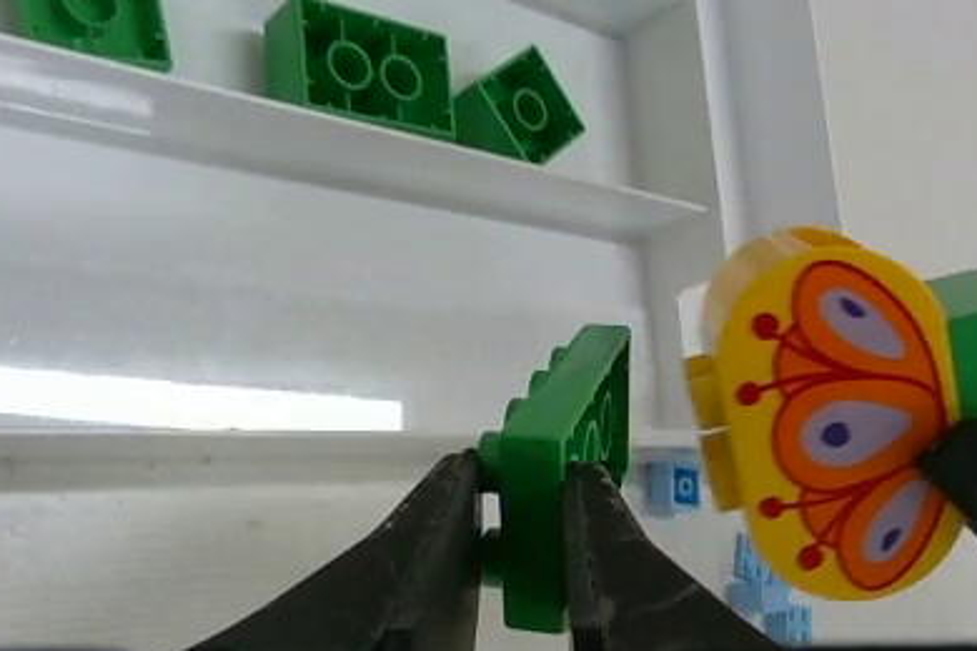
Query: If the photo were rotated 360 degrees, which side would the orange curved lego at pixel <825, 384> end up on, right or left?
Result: right
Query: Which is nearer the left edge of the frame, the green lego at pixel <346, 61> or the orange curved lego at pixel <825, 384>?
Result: the green lego
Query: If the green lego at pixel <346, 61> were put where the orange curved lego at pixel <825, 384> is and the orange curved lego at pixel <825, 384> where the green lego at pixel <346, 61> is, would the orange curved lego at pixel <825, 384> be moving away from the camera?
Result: yes
